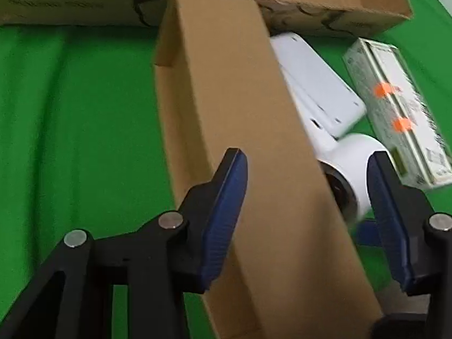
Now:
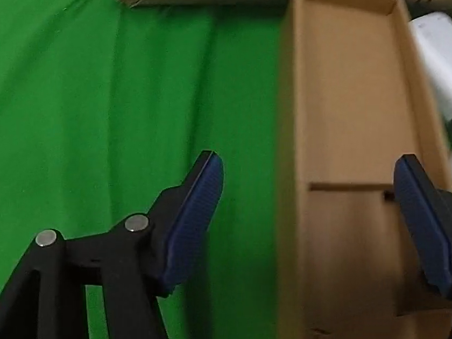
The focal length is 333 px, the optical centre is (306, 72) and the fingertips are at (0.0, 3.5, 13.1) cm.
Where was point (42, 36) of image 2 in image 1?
out of view
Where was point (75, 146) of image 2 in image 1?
out of view
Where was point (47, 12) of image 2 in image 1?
out of view
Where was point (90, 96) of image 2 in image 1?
out of view
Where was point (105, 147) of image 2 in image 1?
out of view
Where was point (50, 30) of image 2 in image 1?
out of view
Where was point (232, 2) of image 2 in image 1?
[85, 23]
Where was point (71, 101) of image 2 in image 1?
out of view
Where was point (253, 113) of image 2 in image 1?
[94, 136]
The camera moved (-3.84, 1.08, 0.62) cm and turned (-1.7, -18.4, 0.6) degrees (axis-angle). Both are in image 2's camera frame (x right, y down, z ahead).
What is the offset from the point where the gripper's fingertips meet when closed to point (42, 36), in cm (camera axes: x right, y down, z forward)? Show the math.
Match in image 1: out of view, so can't triangulate
Depth by eye ≈ 19.6 cm
Right of the camera ≈ -20.4 cm
Down from the camera ≈ -2.7 cm
Offset = (right, down, depth) − fingertips = (-20.4, -2.7, 19.6) − (0.0, 3.5, 13.1) = (-20.4, -6.2, 6.5) cm
Would closing now pinch that exact spot? no
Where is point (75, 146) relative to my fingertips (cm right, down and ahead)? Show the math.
Match in image 1: out of view, so can't triangulate
Depth by eye ≈ 17.0 cm
Right of the camera ≈ -14.6 cm
Down from the camera ≈ 4.7 cm
Offset = (right, down, depth) − fingertips = (-14.6, 4.7, 17.0) − (0.0, 3.5, 13.1) = (-14.6, 1.2, 3.9) cm
Would closing now pinch that exact spot? no
